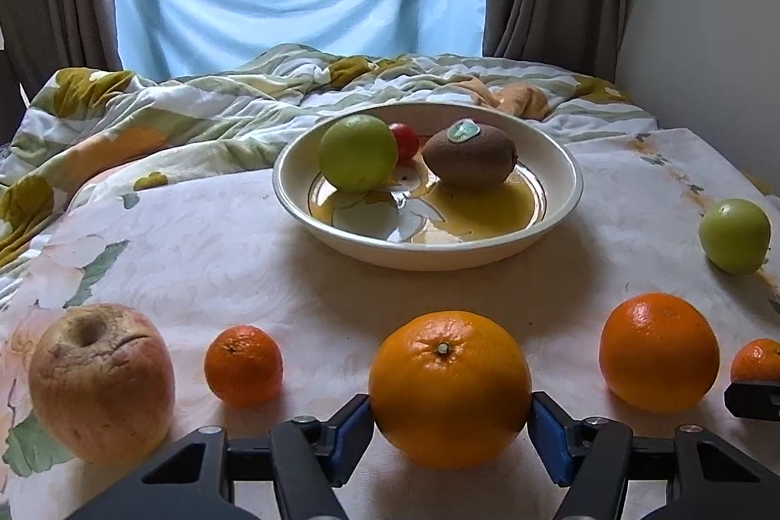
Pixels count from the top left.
The real width of the large orange near (449, 382) is roughly 0.051m.
Of the small red fruit near (407, 141) and the large orange near (449, 382), the one nearer the lens is the large orange.
The vector from the large orange near (449, 382) to the kiwi near (478, 162) has a length of 0.176m.
